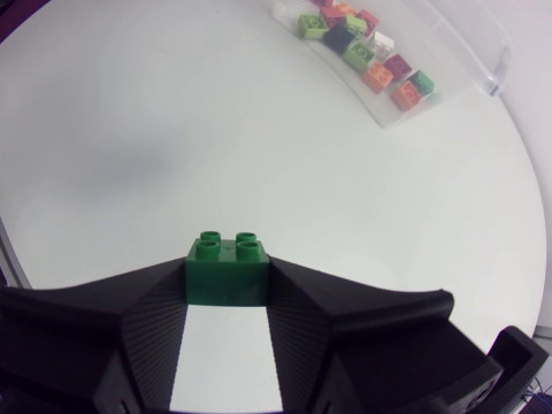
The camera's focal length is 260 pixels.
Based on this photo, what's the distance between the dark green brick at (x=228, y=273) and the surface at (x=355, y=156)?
It's about 242 mm.
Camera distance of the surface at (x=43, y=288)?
205 mm from the camera.
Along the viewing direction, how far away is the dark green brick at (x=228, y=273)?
Close to 92 mm.
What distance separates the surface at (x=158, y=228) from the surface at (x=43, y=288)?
Somewhere around 173 mm.
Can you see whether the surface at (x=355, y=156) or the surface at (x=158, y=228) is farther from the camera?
The surface at (x=355, y=156) lies farther out.
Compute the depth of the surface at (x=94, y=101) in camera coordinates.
241 mm or so.
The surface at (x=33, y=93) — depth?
The depth is 223 mm.
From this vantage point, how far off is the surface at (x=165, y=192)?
Approximately 247 mm.
